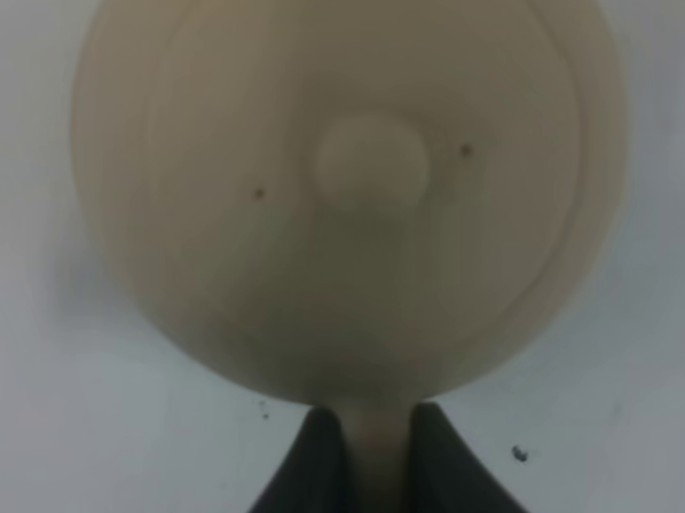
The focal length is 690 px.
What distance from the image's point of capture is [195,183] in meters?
0.144

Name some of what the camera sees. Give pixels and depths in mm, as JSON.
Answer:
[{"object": "teapot", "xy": [353, 192], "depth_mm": 146}, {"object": "handle", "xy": [374, 467], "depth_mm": 106}]

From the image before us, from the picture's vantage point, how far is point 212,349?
0.155 meters

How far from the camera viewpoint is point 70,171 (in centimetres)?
14.9

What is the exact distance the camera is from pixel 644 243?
16.3 centimetres

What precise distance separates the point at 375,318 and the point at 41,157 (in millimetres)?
79

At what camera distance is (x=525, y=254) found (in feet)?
0.507

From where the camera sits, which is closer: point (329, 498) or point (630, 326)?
point (329, 498)

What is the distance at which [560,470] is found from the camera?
0.563 feet

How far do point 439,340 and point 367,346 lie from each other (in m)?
0.017

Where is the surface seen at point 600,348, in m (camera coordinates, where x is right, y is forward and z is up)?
(0.062, 0.167, -0.022)

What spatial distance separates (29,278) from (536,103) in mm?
116

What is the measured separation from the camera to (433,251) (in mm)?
150

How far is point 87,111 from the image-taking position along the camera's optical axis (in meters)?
0.145

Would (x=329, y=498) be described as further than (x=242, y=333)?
No

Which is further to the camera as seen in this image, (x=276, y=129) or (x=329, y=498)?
(x=276, y=129)

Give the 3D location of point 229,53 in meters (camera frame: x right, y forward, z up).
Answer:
(-0.023, 0.141, 0.041)
